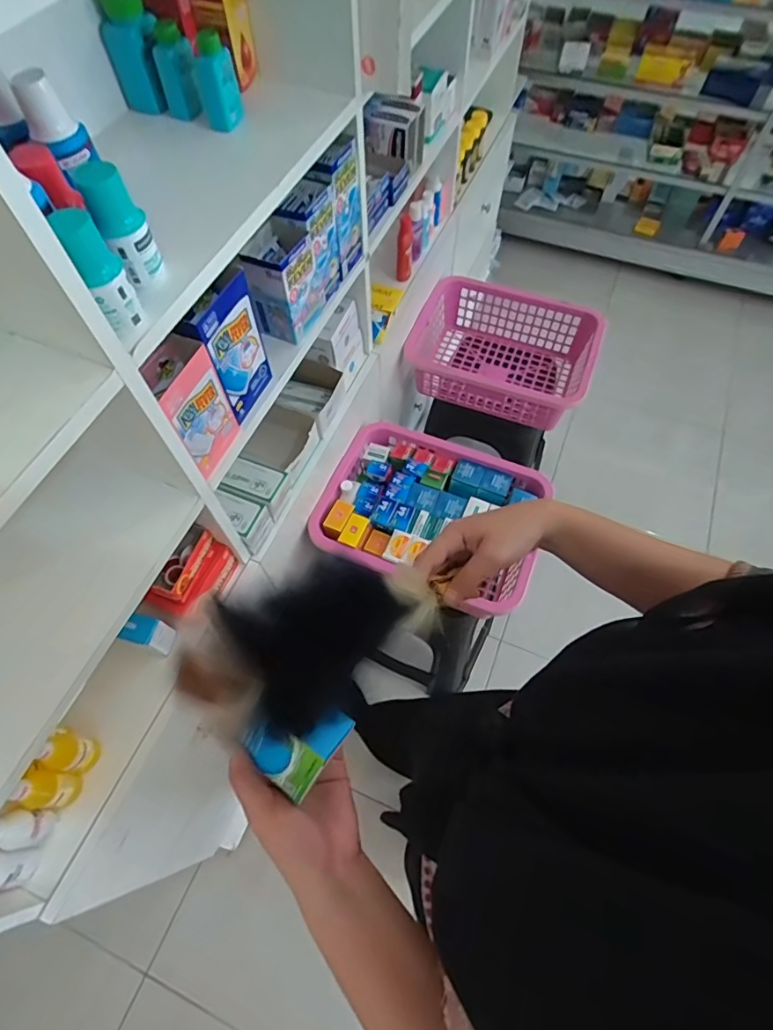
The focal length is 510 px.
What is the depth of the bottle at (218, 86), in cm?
57.3
